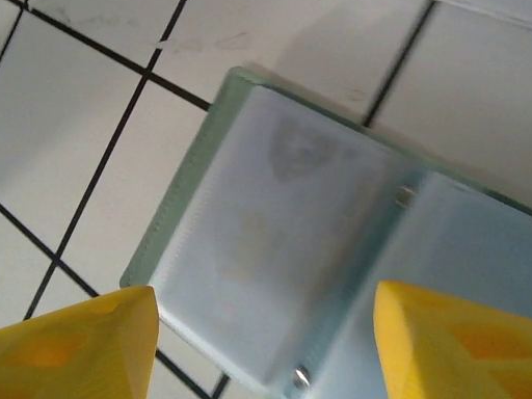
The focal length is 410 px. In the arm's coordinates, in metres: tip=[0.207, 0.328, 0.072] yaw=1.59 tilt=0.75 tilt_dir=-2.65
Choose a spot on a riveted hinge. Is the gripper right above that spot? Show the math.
Riveted hinge: pixel (363, 262)
Where the gripper would land: (320, 281)
Gap right in the image: about 0.014 m
Gap up in the image: about 0.006 m
Image right, in the arm's axes = (cos(yaw), sin(yaw)) = (cos(1.59), sin(1.59)) = (-0.019, 1.000)
Image up, in the arm's axes = (-sin(yaw), cos(yaw)) = (-1.000, -0.019)
Move = gap right * image right + gap up * image up = 0.014 * (-0.019, 1.000) + 0.006 * (-1.000, -0.019) = (-0.006, 0.014) m
New position = tip + move = (0.207, 0.328) + (-0.006, 0.014) = (0.201, 0.342) m
Distance to move = sqrt((-0.006)^2 + 0.014^2) = 0.015 m
Lined up (within 0.02 m)? 0.015 < 0.02, so yes
